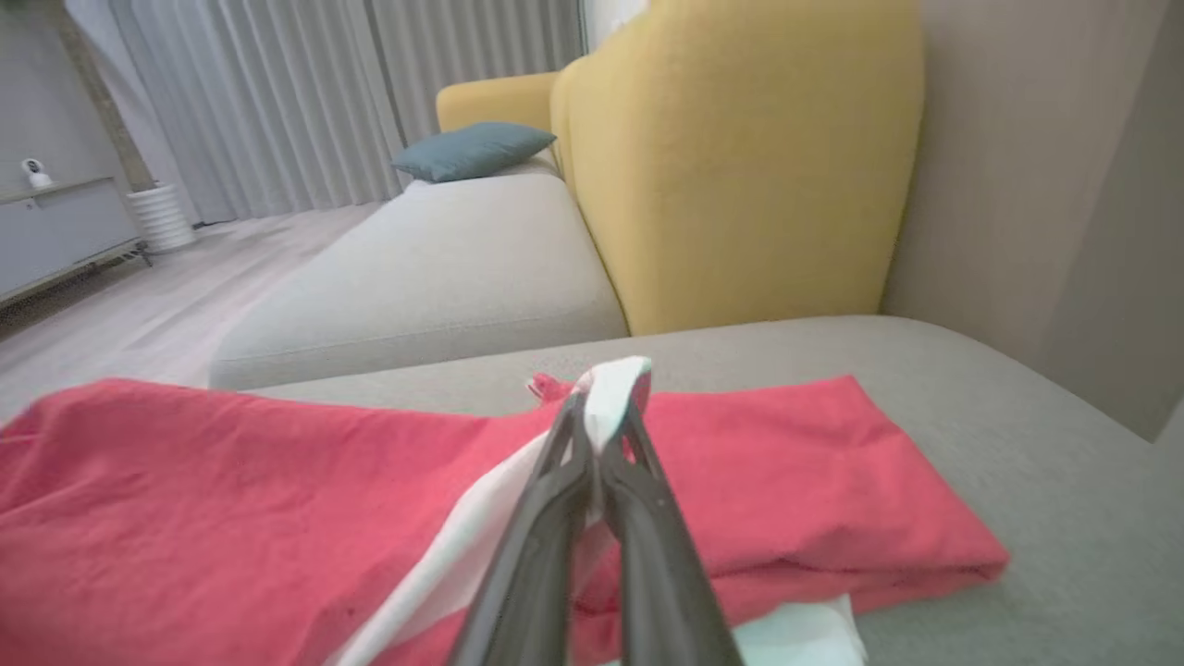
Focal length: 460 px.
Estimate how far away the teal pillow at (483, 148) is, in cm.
165.4
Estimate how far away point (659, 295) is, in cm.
54.6
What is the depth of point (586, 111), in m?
0.89
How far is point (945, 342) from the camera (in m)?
0.39
